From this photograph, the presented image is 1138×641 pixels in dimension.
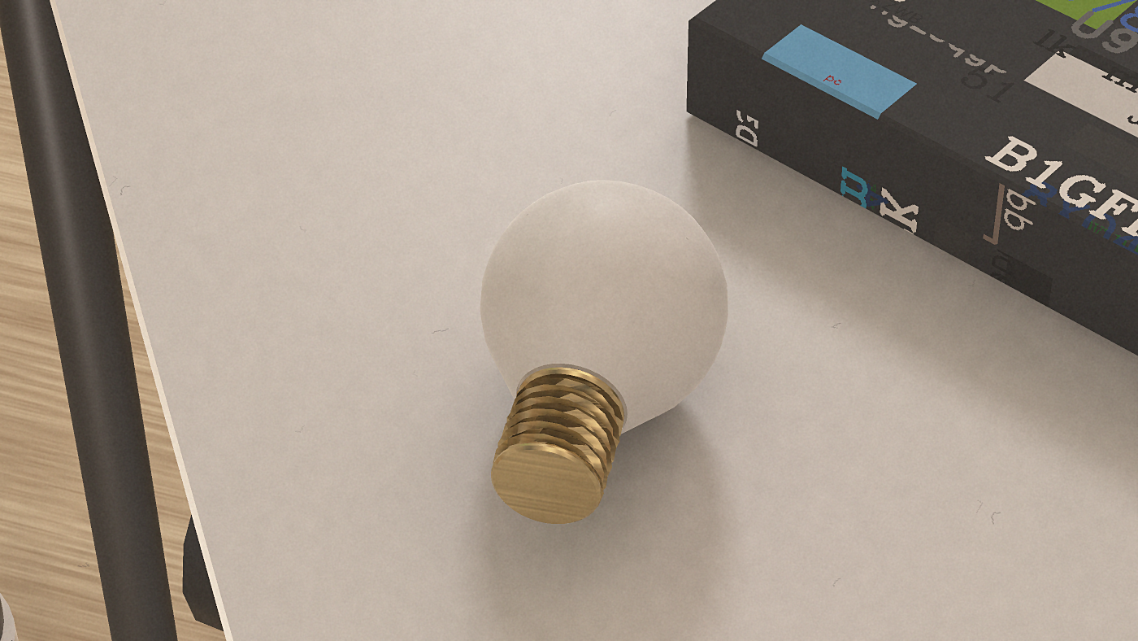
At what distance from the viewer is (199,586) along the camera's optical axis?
3.610 feet

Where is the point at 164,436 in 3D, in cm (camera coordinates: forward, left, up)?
(132.6, 18.1, -5.2)

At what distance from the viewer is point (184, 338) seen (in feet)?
1.57

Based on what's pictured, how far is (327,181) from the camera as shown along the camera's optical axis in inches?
19.87

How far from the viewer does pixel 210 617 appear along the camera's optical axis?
111.5cm

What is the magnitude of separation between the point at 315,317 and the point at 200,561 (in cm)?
62.7

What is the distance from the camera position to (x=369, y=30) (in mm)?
534

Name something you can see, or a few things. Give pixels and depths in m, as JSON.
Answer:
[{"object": "bulb", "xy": [594, 334], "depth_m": 0.434}]

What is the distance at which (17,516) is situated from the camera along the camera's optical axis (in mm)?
1292

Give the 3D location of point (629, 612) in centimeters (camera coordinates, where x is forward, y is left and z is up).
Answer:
(43.5, -0.9, -4.3)

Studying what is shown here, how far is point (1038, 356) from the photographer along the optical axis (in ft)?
1.55

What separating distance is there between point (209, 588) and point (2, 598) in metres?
0.09

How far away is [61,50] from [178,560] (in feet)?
2.24

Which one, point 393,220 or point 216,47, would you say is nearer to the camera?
point 393,220

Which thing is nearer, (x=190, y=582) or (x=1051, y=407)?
(x=1051, y=407)

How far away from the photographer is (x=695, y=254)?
0.44m

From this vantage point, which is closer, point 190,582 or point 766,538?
point 766,538

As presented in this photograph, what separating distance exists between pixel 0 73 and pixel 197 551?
493 millimetres
